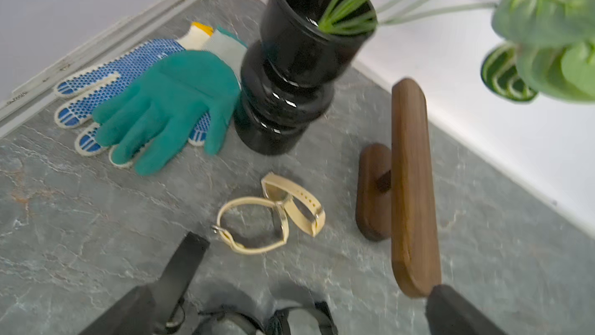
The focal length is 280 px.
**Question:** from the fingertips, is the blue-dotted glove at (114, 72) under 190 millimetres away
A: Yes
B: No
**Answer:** B

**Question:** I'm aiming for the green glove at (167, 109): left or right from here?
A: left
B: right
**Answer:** A

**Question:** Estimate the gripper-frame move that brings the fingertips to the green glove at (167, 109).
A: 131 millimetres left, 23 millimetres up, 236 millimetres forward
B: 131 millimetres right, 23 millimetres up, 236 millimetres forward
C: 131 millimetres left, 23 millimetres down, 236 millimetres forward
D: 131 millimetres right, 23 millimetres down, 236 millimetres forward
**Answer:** C

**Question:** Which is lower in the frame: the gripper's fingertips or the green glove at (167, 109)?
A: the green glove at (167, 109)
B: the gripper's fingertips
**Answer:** B

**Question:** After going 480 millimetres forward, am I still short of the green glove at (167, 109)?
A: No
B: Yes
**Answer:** A

